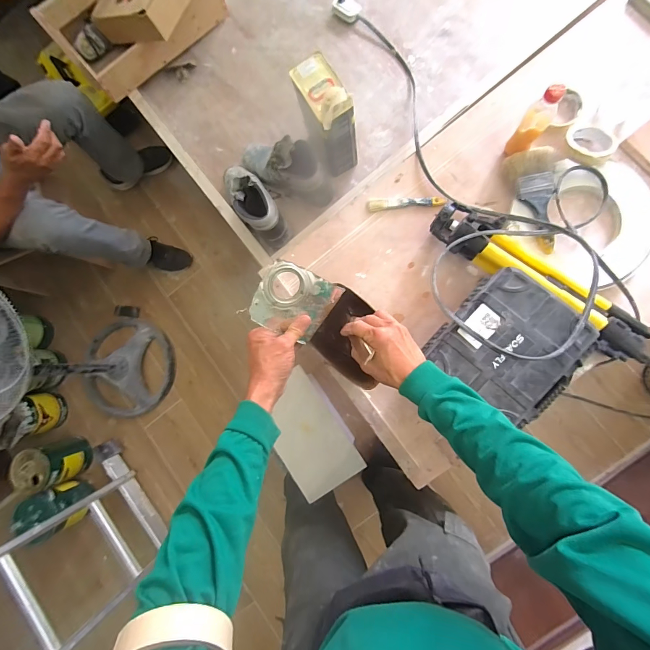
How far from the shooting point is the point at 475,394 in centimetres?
42.1

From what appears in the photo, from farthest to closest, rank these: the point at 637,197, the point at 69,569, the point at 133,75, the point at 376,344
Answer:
the point at 69,569 → the point at 133,75 → the point at 637,197 → the point at 376,344

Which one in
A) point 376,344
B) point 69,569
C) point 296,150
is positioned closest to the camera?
point 376,344

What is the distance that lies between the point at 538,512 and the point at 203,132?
121.9 centimetres

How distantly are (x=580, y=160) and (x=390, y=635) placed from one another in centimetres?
87.3

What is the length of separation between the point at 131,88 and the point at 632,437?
6.540ft

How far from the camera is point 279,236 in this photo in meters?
0.93

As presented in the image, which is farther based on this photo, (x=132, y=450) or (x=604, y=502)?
(x=132, y=450)

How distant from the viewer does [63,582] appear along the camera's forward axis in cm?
136.9

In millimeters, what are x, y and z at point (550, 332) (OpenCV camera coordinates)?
(404, 14, 603)

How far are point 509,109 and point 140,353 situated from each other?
1.46m

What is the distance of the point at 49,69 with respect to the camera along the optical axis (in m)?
1.36

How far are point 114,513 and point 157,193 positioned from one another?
1.31 meters

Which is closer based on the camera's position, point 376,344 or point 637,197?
point 376,344

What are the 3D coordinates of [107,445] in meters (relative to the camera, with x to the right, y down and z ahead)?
(-0.893, 0.495, 1.379)

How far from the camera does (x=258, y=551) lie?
132.7cm

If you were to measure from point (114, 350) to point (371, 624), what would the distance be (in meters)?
1.45

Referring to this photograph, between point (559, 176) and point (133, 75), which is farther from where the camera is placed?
point (133, 75)

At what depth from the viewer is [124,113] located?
1385 mm

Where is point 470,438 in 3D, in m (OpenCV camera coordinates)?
(0.163, 0.127, 0.376)

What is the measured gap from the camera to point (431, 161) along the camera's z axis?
787 mm

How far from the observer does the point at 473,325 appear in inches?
24.27

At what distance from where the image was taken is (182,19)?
98.0 cm
